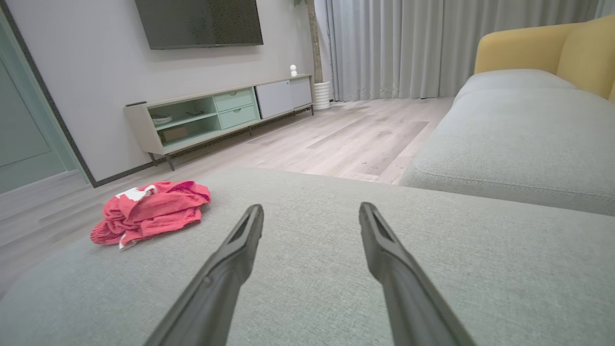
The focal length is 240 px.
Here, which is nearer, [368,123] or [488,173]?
[488,173]

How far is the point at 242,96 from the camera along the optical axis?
217.8cm

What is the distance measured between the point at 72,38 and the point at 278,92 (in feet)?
5.282

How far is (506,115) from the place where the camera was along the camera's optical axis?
0.668 m

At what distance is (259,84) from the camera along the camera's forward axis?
2.283 meters

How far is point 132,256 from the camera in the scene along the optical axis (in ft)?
1.021

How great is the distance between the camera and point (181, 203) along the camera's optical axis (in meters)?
0.359

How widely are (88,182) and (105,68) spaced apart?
87.4 cm

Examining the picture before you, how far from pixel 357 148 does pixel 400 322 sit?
1712 mm

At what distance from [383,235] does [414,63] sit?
12.071 ft

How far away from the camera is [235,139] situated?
2.471m

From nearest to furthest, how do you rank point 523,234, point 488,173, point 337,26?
point 523,234
point 488,173
point 337,26

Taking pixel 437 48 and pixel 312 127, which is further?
pixel 437 48

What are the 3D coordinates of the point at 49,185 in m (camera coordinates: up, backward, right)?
(0.060, -1.940, -2.229)

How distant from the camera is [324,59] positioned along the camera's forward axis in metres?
3.635

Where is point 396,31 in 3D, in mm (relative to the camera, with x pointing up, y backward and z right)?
(2094, -3038, 1153)

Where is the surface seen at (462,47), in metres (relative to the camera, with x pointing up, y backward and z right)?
(1.711, -2.719, 1.830)

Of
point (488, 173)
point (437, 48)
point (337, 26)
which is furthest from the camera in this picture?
point (337, 26)

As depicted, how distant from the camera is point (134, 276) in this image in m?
0.278

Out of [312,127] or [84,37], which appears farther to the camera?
[312,127]

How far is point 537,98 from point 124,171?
2.475 meters

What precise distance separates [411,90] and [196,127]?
277.4cm

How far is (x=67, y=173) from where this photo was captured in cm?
218.6
